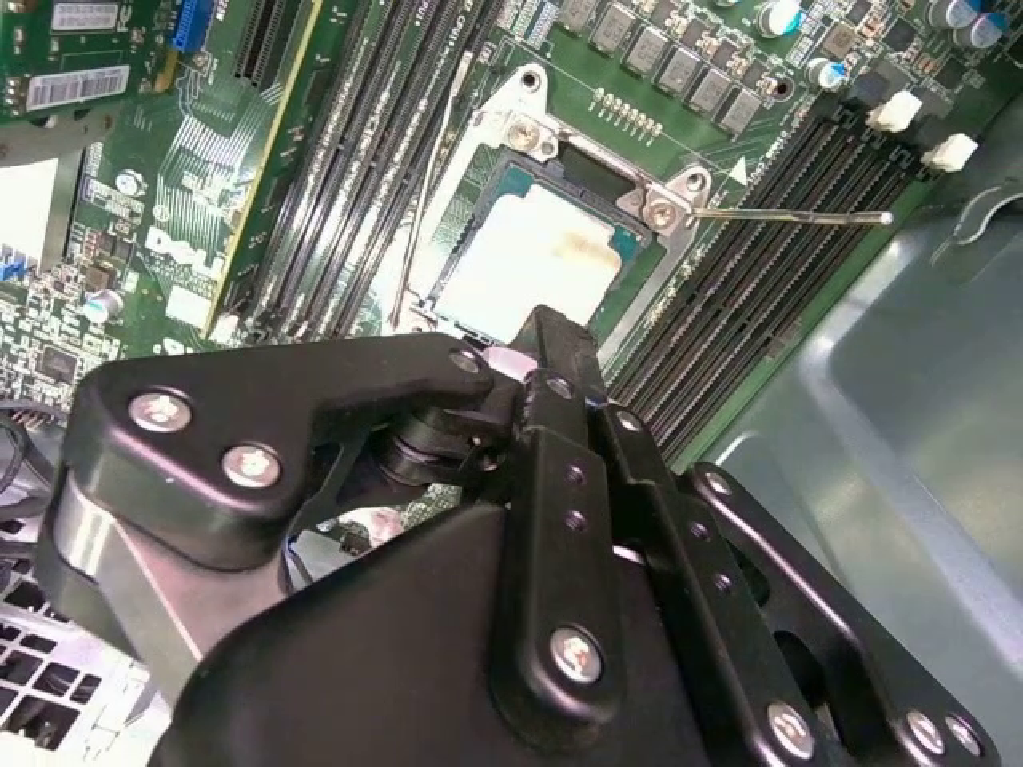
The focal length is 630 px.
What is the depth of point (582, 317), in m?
0.20
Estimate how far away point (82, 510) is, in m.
0.07
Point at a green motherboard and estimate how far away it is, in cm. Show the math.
Position in the image: (317, 168)
Edges: (67, 231), (895, 231)
Size in pixels = 895 - 67 = 828 px
True size ~ 26.2 cm
Depth = focal length * true size / size in pixels = 630 * 26.2 / 828 = 19.9 cm
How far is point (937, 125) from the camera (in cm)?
16.4
